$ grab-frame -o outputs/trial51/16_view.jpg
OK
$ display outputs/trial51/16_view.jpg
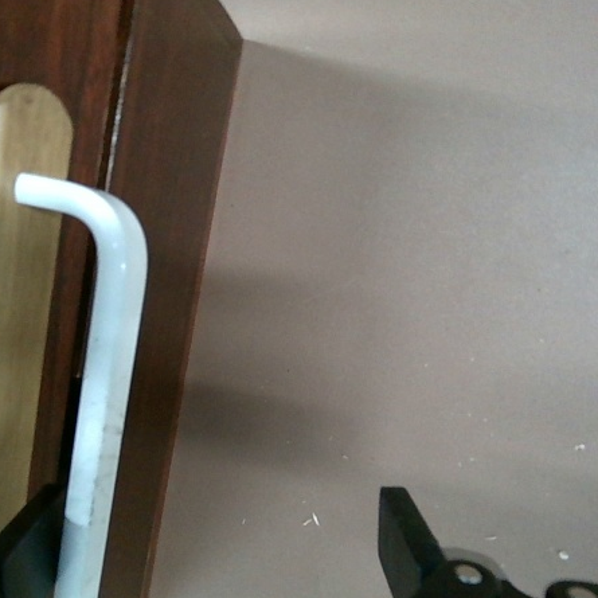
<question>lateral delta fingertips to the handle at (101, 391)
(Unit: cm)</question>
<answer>Left 2.7 cm</answer>
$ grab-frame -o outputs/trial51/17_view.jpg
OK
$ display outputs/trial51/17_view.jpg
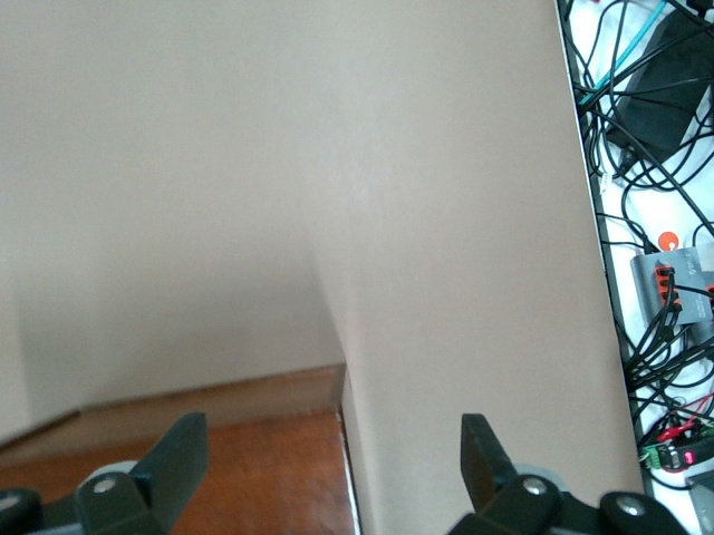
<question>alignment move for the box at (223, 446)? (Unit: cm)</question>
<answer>Left 9.7 cm, down 8.9 cm</answer>
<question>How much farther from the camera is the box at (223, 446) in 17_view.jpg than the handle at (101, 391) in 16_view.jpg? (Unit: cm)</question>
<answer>21.2 cm</answer>
